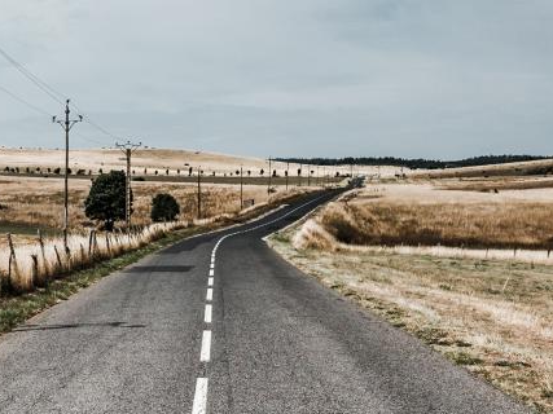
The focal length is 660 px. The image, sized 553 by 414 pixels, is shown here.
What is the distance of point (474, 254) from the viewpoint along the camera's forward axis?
4898cm

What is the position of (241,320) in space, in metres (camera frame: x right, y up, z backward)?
(-0.70, -2.27, -13.26)

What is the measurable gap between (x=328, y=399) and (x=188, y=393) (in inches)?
63.9

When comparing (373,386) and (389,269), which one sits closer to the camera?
(373,386)

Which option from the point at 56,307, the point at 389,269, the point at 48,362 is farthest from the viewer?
the point at 389,269

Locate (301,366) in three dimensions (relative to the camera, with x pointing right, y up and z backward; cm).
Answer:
(34, -222, -916)

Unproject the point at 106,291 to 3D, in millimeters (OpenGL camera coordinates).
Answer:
(-4709, -2356, -18339)

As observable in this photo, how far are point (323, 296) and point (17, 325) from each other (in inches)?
304

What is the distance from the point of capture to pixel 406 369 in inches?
359

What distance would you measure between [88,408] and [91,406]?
0.05m

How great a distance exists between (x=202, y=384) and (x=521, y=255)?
142ft

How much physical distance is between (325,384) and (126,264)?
2090 centimetres

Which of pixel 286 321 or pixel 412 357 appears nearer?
pixel 412 357

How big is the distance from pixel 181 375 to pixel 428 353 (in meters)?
3.98

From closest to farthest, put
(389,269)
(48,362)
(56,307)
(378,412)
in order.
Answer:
(378,412) → (48,362) → (56,307) → (389,269)

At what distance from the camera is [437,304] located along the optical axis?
1699 cm

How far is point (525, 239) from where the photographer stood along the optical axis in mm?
65149

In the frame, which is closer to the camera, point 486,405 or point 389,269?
point 486,405

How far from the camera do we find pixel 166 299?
54.3ft

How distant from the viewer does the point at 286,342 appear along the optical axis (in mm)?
10953

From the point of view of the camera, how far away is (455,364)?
966 cm

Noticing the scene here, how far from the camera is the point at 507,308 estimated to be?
1788 centimetres

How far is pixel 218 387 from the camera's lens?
26.1 ft
